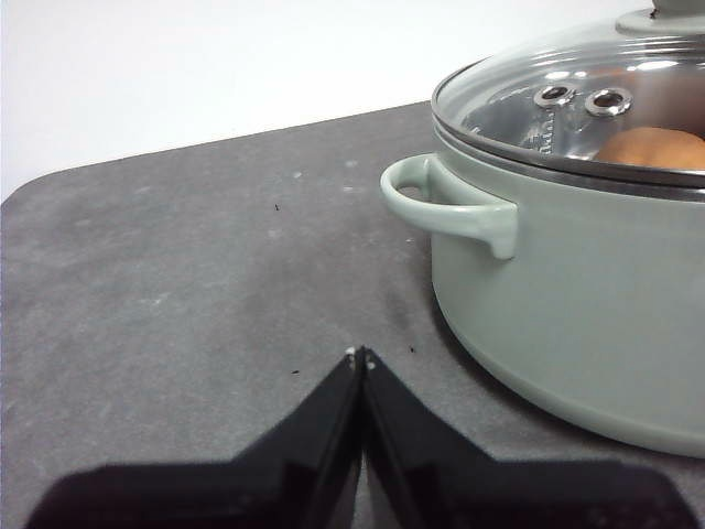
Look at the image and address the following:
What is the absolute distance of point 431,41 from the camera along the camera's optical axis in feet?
2.398

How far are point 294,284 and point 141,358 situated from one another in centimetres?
11.8

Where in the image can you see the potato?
(650, 149)

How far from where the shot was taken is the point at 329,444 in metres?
0.083

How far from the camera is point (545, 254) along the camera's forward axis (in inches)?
7.65

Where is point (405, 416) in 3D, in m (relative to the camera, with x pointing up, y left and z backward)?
(-0.028, -0.008, -0.093)

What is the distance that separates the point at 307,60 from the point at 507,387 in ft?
1.921

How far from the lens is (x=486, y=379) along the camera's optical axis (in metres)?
0.281

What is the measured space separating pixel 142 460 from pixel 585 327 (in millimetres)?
229

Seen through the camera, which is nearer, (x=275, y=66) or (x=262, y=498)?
(x=262, y=498)

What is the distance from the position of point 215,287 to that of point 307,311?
9.1cm

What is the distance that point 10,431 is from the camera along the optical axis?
0.297 metres

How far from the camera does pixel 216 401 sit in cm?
29.5

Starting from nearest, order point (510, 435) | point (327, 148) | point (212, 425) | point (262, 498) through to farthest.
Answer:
point (262, 498) < point (510, 435) < point (212, 425) < point (327, 148)

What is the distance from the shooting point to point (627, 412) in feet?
0.663

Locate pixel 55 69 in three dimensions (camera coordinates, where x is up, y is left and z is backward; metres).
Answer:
(0.257, 0.402, -0.660)

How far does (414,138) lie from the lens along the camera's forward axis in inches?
24.90

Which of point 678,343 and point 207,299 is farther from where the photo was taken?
point 207,299
